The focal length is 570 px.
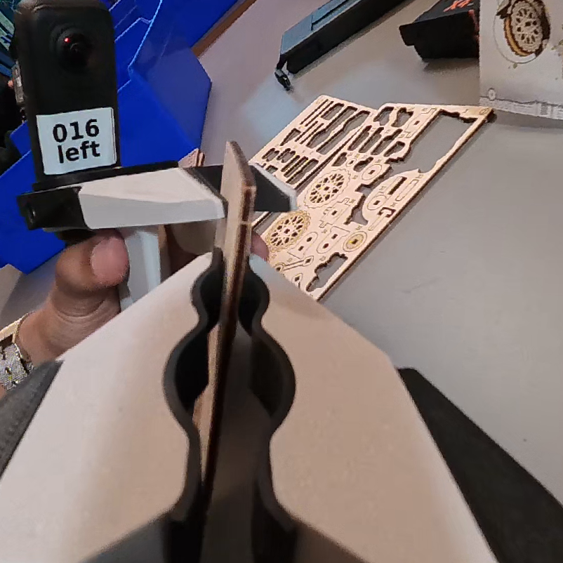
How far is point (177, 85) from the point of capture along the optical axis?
566 millimetres

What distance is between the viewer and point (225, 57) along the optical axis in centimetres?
73.1

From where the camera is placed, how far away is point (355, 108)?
0.410 m

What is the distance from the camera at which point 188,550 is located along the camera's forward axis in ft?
0.242

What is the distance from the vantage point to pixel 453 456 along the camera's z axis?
8.0cm

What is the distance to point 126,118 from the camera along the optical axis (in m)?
0.515

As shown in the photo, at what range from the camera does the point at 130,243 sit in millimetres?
200

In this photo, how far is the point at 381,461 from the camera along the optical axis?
7.8 centimetres

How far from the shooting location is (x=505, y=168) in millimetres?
278
